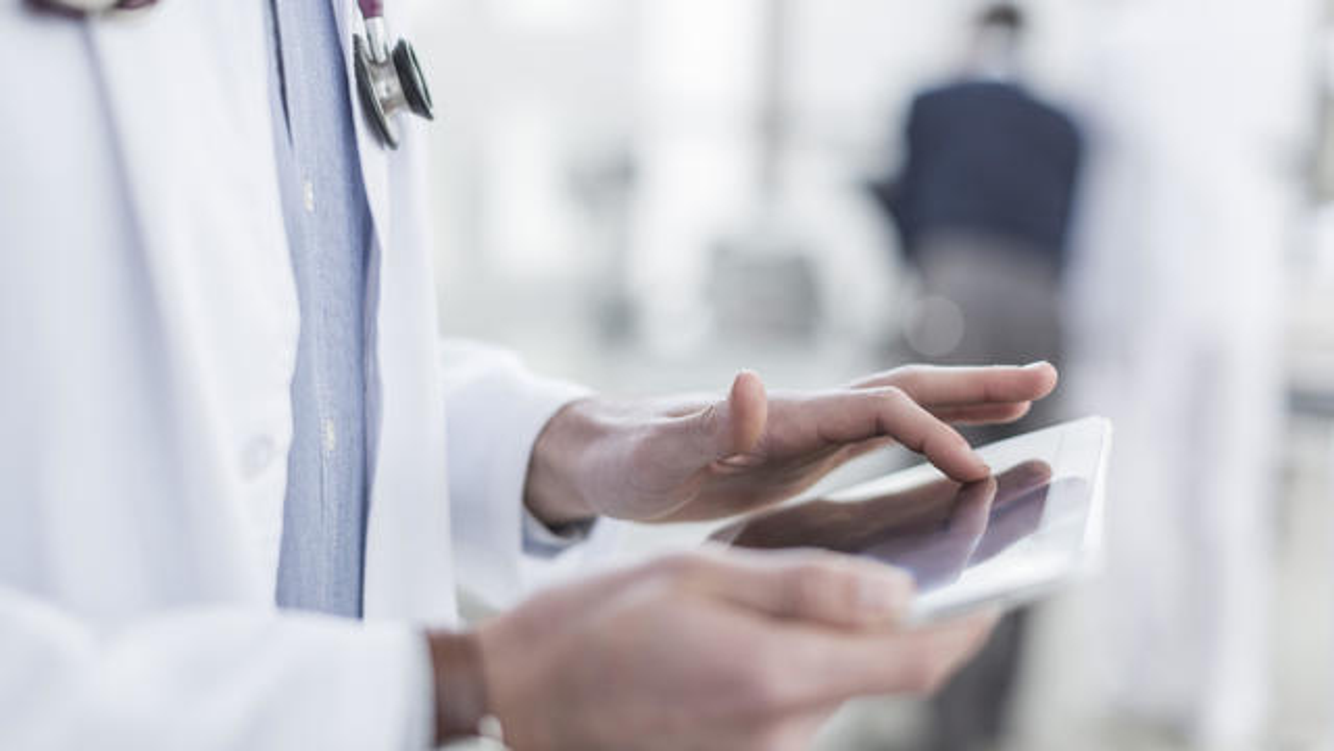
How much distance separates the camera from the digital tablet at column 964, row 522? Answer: Close to 94.9 centimeters.
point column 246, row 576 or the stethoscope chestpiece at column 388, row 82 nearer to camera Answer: Point column 246, row 576 is the nearer one.
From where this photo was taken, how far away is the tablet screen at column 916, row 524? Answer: I'd estimate 97.2 centimeters.
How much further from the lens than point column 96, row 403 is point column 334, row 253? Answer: Just about 19.1 centimeters.
